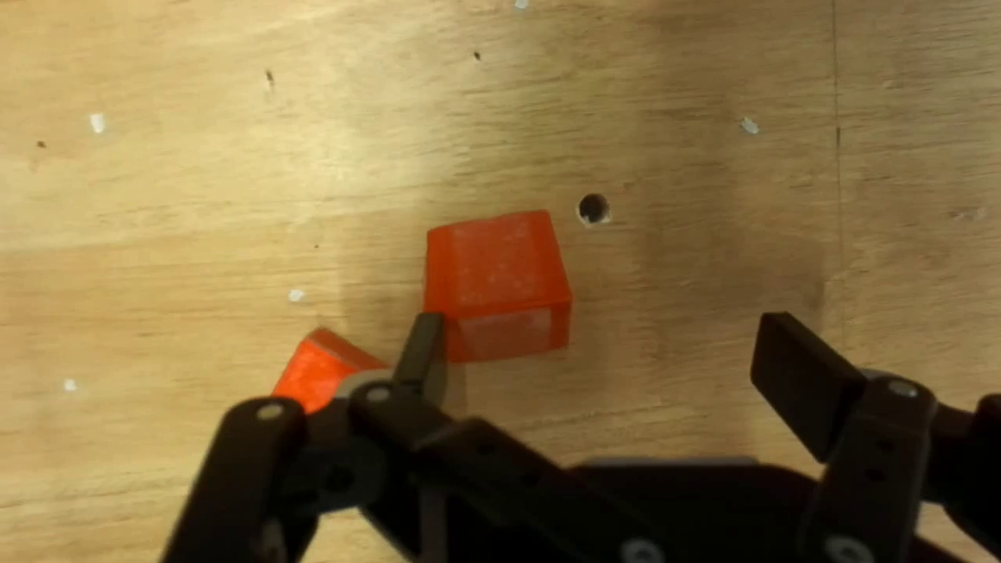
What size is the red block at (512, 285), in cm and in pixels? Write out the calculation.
Real size ≈ 4.0 cm
Edge pixels: (425, 300), (565, 276)
Apparent size = √((565 − 425)² + (300 − 276)²) = 142 px
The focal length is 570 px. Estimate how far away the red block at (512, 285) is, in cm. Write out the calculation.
Depth = focal length × real size / apparent size = 570 × 4.0 / 142 = 16.1 cm
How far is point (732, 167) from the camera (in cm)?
18.5
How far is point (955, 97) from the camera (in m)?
0.18
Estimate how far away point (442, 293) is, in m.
0.16
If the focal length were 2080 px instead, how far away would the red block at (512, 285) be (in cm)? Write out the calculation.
Depth = focal length × real size / apparent size = 2080 × 4.0 / 142 = 58.6 cm
